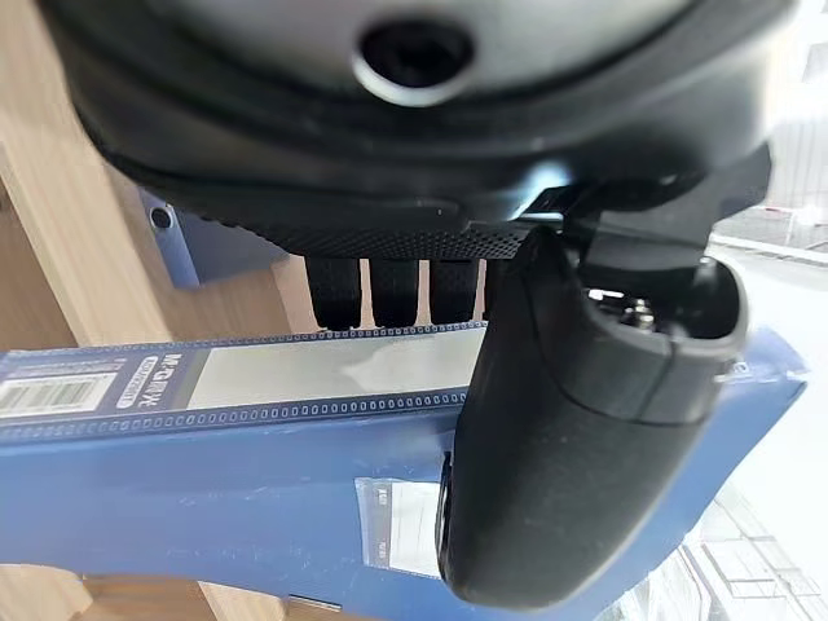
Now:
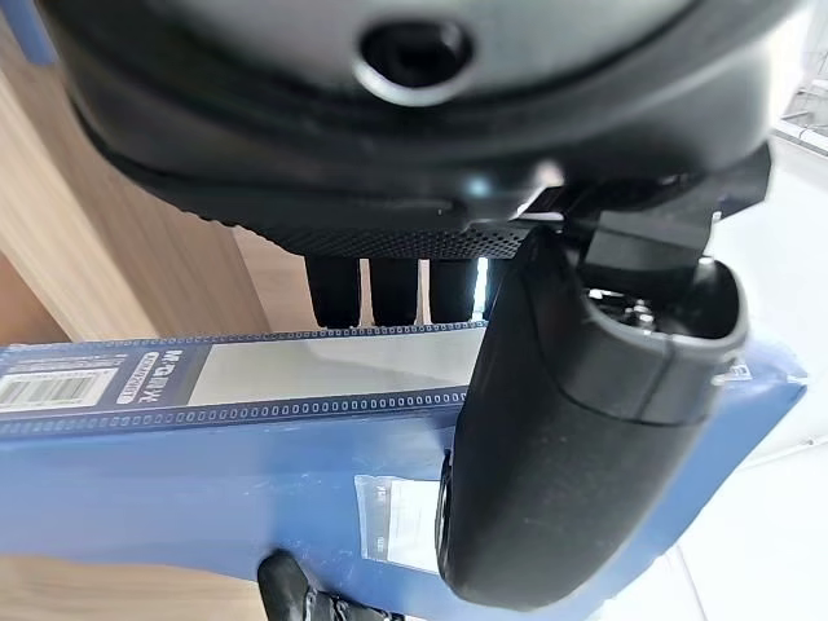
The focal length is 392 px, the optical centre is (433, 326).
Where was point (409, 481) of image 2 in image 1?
moved
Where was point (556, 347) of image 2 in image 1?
on the gripper
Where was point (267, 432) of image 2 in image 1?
moved
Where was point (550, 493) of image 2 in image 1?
on the gripper
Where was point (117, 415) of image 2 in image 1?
moved
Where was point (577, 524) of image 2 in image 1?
on the gripper
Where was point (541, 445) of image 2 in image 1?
on the gripper
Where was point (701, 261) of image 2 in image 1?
on the gripper
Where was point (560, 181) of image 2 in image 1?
on the gripper
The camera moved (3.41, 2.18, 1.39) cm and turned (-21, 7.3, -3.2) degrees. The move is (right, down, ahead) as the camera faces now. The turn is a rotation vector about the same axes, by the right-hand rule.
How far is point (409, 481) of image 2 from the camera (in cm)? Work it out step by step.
Match in image 1: it moved, so can't triangulate
Depth ≈ 10.8 cm
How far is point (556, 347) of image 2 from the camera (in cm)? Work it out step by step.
Match in image 1: it moves with the camera, so can't triangulate
Depth ≈ 5.7 cm
